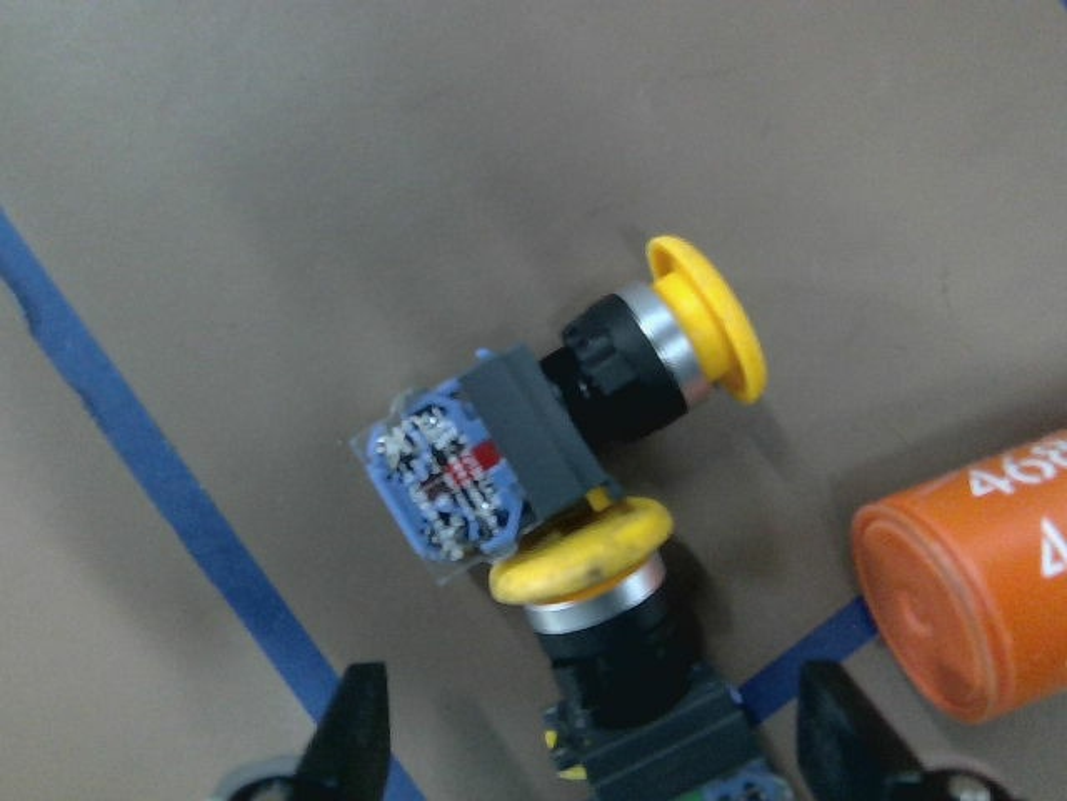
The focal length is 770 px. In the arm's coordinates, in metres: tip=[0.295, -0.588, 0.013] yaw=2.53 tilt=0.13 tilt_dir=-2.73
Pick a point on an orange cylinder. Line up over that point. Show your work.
Orange cylinder: at (961, 554)
Spot straight below the gripper: (597, 680)
Offset right in the picture ~ 0.063 m
Offset up in the picture ~ 0.029 m
Picture right, in the arm's axes = (cos(yaw), sin(yaw)) = (cos(2.53), sin(2.53)) = (-0.819, 0.574)
Picture up, in the arm's axes = (-sin(yaw), cos(yaw)) = (-0.574, -0.819)
Move = offset right * picture right + offset up * picture up = 0.063 * (-0.819, 0.574) + 0.029 * (-0.574, -0.819) = (-0.068, 0.012) m
Target = tip + move = (0.295, -0.588) + (-0.068, 0.012) = (0.227, -0.576) m
Length of the move = sqrt((-0.068)**2 + 0.012**2) = 0.069 m
Lined up before moving (within 0.02 m)? 0.069 >= 0.02, so no
